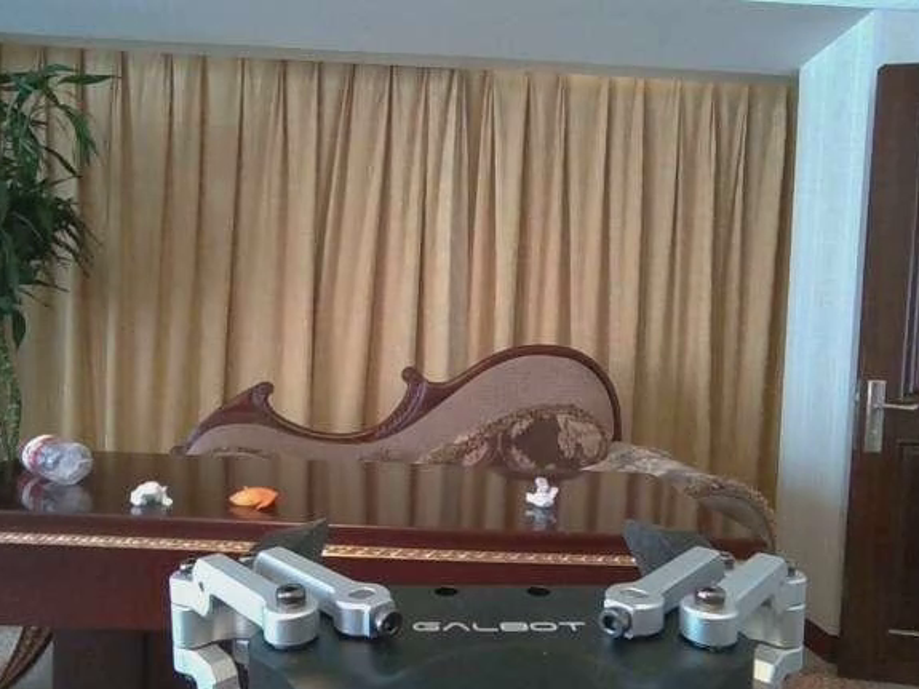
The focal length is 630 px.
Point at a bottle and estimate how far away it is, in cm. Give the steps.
Location: (58, 459)
Endpoints: (49, 480), (62, 440)
Size in the image = sqrt((62 - 49)^2 + (480 - 440)^2) = 42 px
True size ≈ 6.3 cm
Depth = focal length * true size / size in the image = 630 * 6.3 / 42 = 94.5 cm
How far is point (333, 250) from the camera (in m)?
2.869
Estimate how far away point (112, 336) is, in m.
2.833
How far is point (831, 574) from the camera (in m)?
2.145
